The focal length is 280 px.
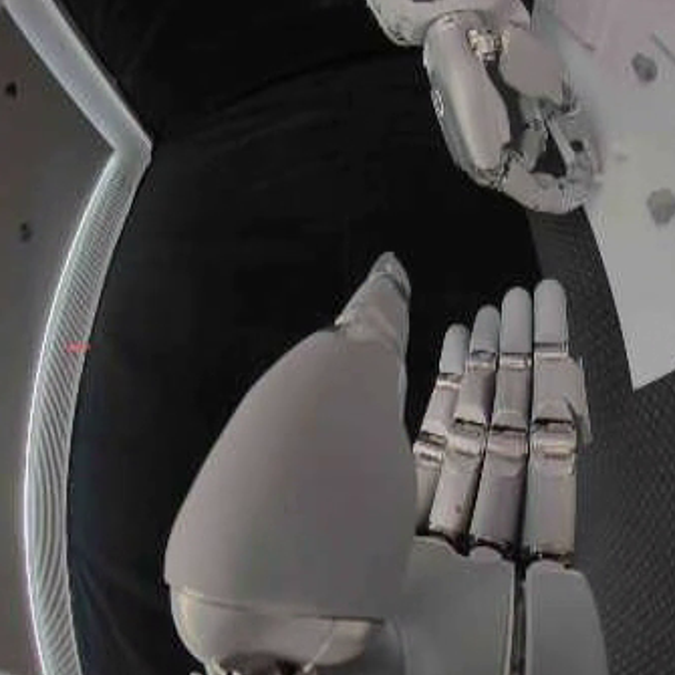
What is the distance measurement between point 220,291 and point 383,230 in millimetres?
549

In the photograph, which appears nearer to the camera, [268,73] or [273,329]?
[273,329]

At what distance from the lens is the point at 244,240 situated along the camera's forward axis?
0.941 m

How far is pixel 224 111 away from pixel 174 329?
1.095m

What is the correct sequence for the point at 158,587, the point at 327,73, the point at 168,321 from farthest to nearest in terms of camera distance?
the point at 327,73 → the point at 168,321 → the point at 158,587

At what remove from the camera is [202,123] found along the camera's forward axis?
1.372 metres

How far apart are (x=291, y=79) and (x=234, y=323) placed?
3.854 ft

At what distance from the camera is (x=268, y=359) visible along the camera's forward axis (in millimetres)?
744

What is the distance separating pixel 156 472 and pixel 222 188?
2.983 feet

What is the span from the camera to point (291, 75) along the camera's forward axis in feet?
4.207

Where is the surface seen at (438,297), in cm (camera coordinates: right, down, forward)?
(26.2, -8.8, 69.5)

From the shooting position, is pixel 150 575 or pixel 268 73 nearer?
pixel 150 575

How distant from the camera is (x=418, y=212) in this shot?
0.799m

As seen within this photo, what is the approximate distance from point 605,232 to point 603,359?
0.329ft

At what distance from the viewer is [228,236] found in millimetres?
972

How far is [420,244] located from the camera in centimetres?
76.0

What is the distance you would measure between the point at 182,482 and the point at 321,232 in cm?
73.8

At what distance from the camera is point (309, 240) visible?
2.836ft

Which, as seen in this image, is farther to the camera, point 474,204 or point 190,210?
point 190,210

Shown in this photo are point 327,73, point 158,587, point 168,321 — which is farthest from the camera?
point 327,73

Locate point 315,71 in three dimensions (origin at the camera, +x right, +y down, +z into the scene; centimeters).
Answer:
(-14.8, -114.5, 125.5)

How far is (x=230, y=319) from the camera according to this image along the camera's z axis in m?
0.841

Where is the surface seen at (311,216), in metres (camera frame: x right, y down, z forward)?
(-0.090, -0.321, 0.897)
